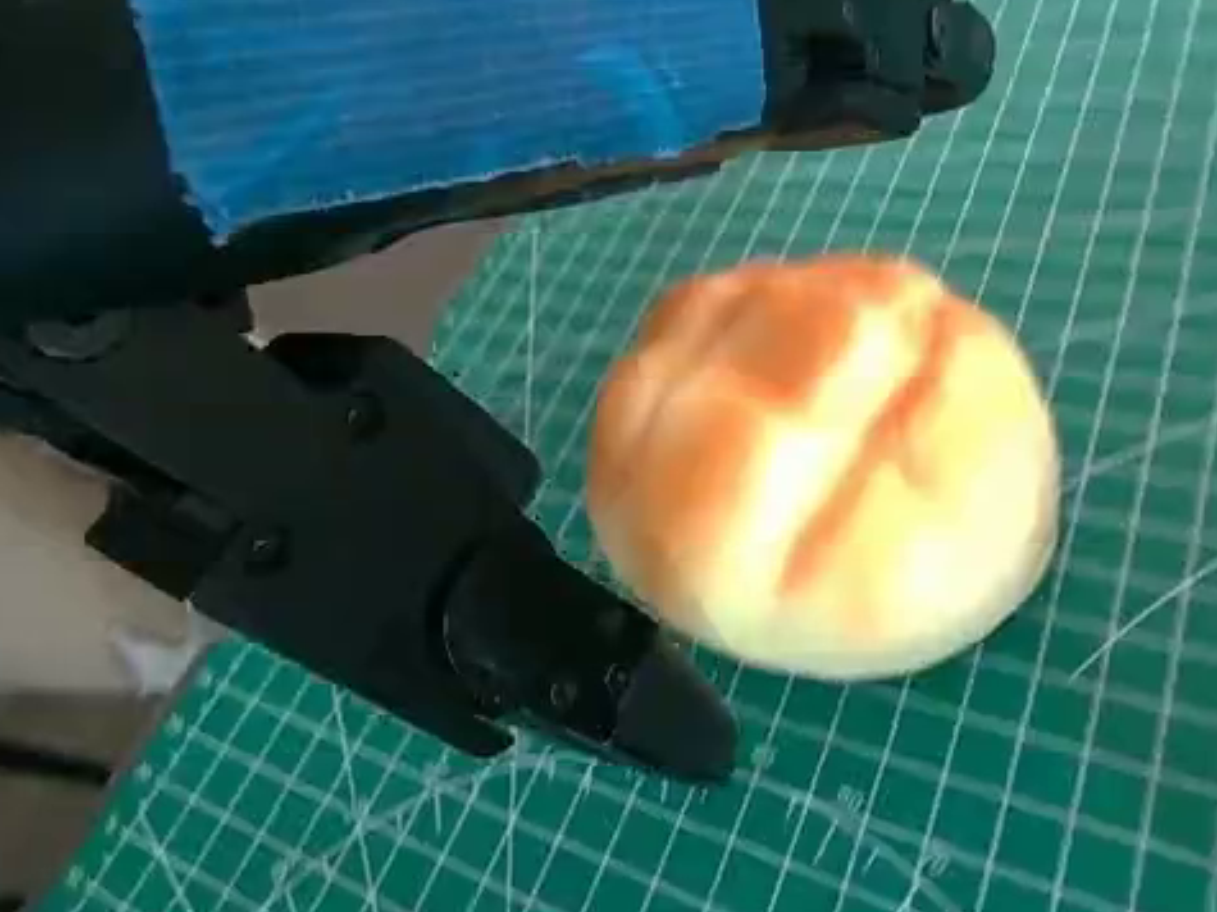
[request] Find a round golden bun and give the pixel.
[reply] x=823, y=464
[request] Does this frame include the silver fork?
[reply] No
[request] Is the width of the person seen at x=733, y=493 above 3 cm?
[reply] I can't answer that: there isn't a person in the photo.
